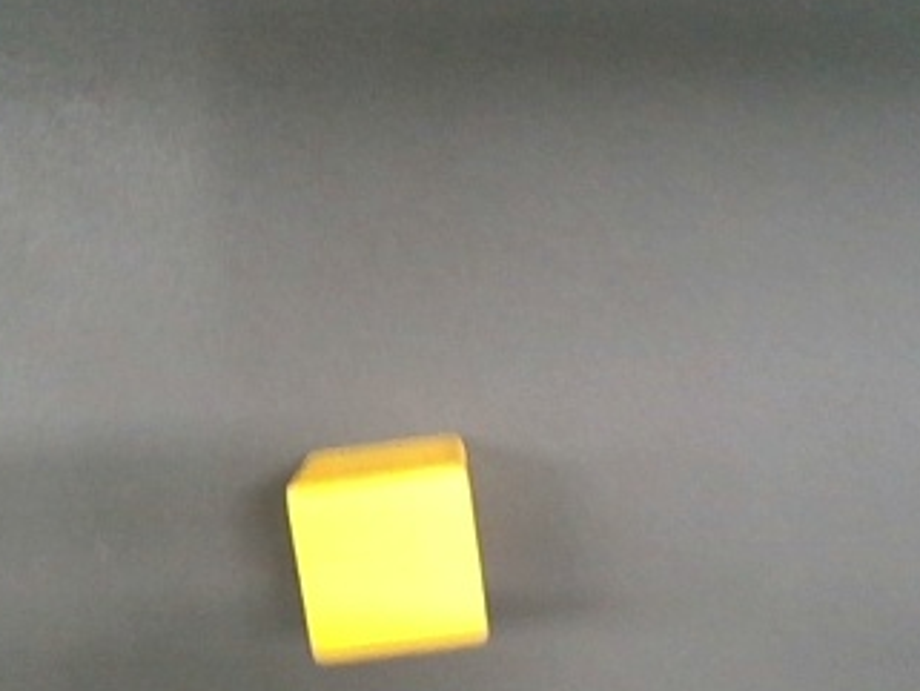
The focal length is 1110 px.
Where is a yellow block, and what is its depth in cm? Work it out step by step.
Location: (379, 511)
Endpoints: (297, 561), (476, 538)
Apparent size = sqrt((476 - 297)**2 + (561 - 538)**2) = 180 px
Physical size ~ 4.9 cm
Depth = focal length * physical size / apparent size = 1110 * 4.9 / 180 = 30.2 cm
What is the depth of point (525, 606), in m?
0.36
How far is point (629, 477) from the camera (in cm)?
35.2
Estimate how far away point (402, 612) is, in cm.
30.7
